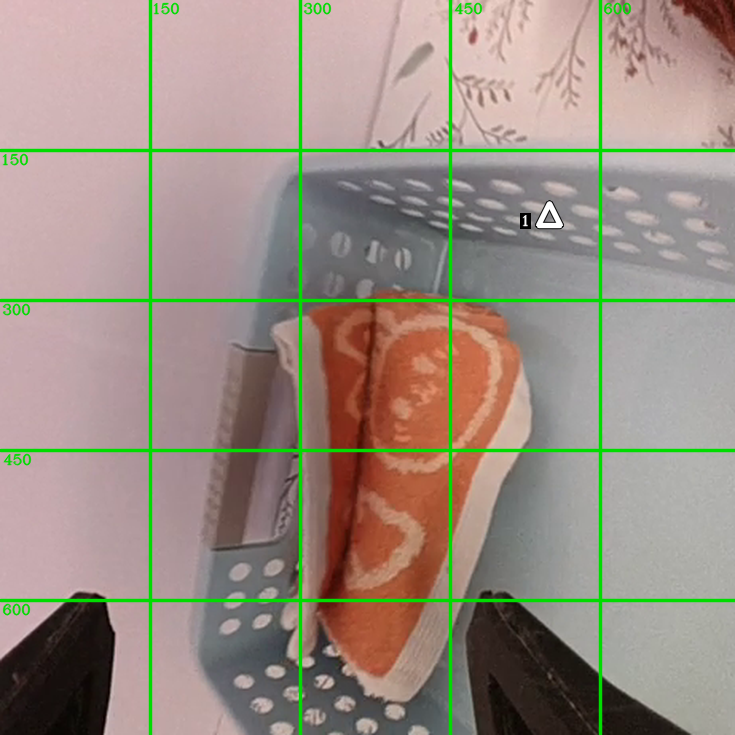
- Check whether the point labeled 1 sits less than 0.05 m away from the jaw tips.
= No.
